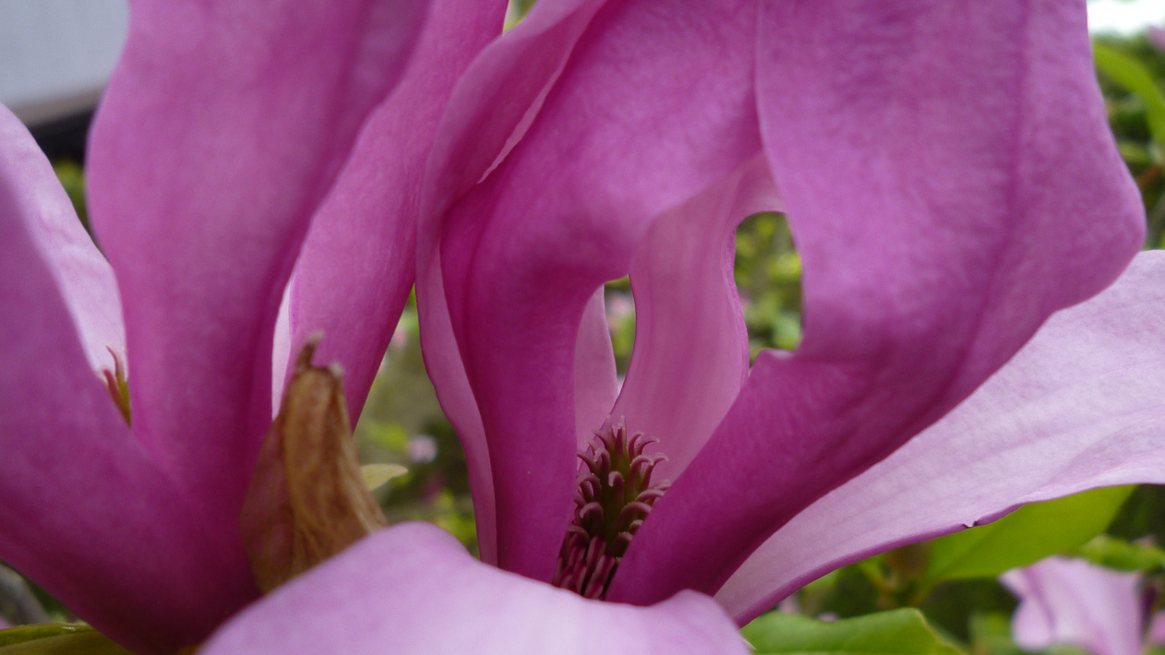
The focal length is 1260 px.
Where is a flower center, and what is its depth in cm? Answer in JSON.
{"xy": [607, 509], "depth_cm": 15.0}
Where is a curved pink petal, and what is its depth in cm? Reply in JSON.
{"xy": [690, 319], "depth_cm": 14.6}
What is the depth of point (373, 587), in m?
0.101
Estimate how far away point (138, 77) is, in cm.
10.9
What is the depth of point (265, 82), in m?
0.108
